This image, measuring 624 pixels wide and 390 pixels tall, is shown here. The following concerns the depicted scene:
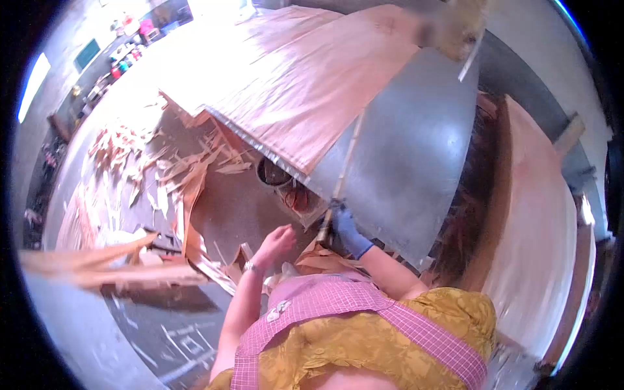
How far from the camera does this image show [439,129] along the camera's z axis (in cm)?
79.1

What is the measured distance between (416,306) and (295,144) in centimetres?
66.9

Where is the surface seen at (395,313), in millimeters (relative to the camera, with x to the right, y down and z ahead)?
(105, 167, 211)

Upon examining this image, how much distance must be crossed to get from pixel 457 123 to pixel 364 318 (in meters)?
1.025

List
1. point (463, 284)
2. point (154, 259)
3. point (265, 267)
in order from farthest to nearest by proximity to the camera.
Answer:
point (463, 284), point (154, 259), point (265, 267)

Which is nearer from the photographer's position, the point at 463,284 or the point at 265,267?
the point at 265,267

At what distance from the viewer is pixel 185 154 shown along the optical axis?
5.112 feet

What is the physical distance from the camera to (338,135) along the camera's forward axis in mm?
761

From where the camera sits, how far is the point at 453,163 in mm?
741

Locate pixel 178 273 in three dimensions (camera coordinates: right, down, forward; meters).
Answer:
(-0.703, 0.444, 0.775)

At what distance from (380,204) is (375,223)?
71 mm

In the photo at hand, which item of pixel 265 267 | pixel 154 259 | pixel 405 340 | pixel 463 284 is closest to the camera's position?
pixel 405 340

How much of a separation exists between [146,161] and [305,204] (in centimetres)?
172.3

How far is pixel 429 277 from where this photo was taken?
1.210 metres

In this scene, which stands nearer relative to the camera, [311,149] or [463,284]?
[311,149]

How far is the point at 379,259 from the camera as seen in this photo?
438mm

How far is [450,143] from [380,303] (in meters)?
0.845

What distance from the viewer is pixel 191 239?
49.45 inches

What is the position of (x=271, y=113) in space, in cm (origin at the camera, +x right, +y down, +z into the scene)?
(-19.4, -31.6, 81.0)

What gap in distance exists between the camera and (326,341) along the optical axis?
0.186 m

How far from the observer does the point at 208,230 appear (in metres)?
1.325

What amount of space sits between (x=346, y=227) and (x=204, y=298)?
2.851 feet
